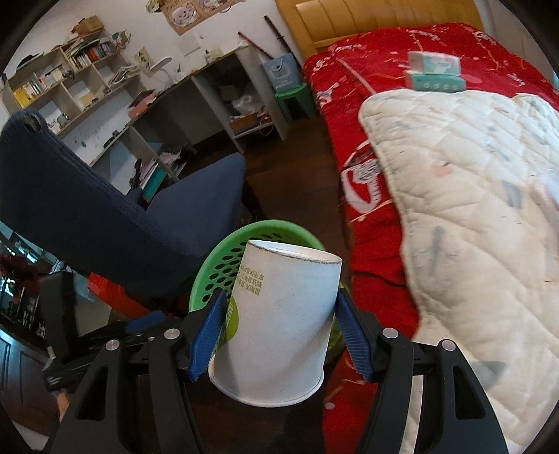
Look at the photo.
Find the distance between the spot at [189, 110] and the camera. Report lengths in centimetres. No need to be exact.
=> 167 cm.
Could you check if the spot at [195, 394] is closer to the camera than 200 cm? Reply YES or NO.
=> YES.
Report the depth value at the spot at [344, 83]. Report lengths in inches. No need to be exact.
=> 24 in.
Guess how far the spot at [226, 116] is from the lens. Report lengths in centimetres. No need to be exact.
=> 139 cm.
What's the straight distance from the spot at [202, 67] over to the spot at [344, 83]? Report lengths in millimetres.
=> 1026 mm.
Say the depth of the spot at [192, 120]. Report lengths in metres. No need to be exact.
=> 1.78 m.
